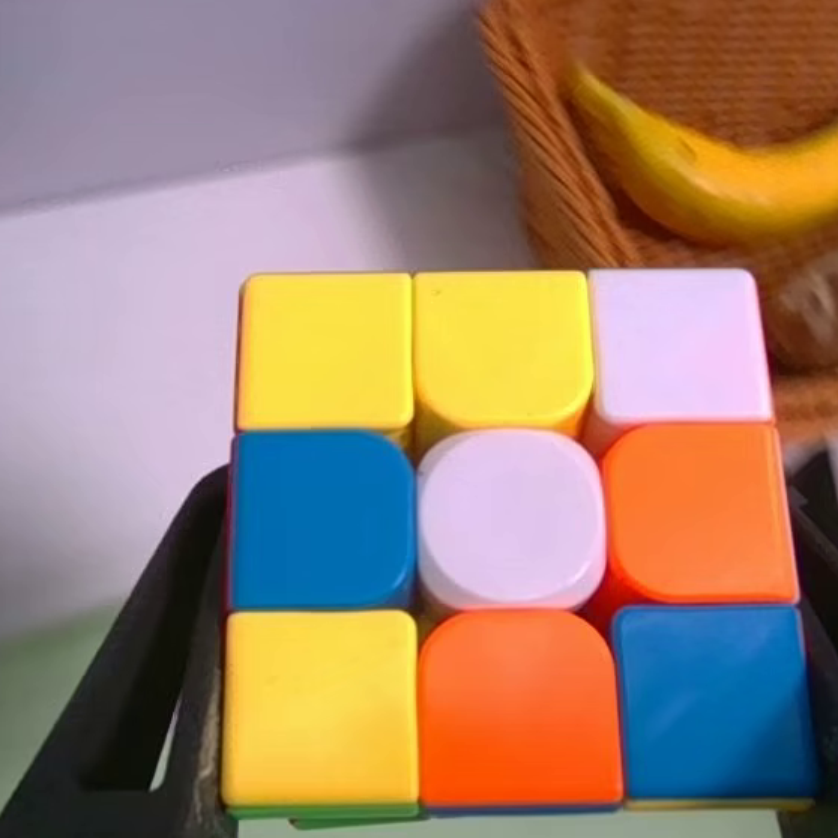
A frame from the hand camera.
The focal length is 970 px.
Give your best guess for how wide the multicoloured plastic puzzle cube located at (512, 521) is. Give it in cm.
Approximately 5.7 cm.
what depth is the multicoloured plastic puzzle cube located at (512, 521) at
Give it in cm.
Approximately 9.8 cm.
